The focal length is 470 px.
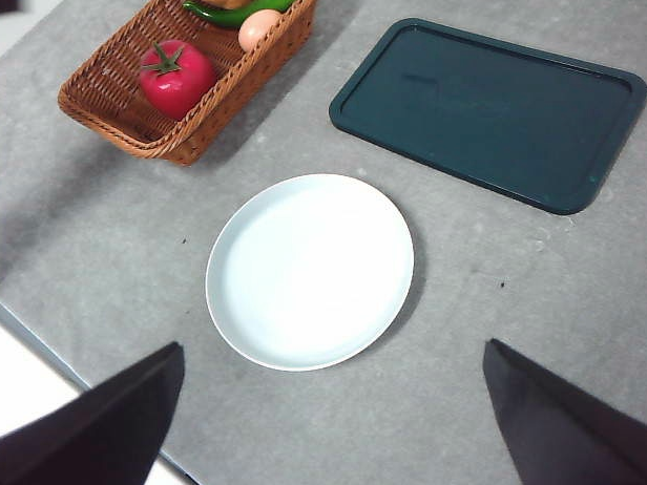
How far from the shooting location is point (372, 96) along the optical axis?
1.621ft

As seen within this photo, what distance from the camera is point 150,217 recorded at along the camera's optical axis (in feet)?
1.634

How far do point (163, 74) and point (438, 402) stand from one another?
0.398 meters

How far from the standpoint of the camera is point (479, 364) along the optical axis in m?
0.352

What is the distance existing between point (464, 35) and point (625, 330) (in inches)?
12.98

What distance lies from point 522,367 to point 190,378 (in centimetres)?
35.1

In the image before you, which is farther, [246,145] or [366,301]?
[246,145]

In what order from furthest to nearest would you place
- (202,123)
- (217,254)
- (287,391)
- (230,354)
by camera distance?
(202,123) > (217,254) > (230,354) > (287,391)

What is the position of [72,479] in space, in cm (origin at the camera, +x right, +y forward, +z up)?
(-4.2, 8.0, -4.0)

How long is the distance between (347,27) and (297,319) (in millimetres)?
357

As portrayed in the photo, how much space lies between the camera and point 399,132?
463 mm

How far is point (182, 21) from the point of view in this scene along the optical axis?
0.590 m

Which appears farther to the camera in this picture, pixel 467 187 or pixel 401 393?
pixel 467 187

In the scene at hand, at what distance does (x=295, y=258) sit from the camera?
16.89 inches

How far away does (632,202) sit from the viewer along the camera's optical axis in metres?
0.379

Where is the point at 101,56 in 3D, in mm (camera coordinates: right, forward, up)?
(-251, 544, 211)

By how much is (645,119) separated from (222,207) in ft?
1.304

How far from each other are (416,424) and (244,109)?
1.235 ft

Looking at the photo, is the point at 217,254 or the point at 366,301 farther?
the point at 217,254

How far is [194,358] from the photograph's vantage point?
1.354 ft

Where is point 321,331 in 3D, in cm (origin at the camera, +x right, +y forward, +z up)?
(-0.1, 39.1, -7.3)

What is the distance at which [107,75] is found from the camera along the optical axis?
1.822 ft

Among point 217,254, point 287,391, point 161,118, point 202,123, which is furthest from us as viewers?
point 161,118
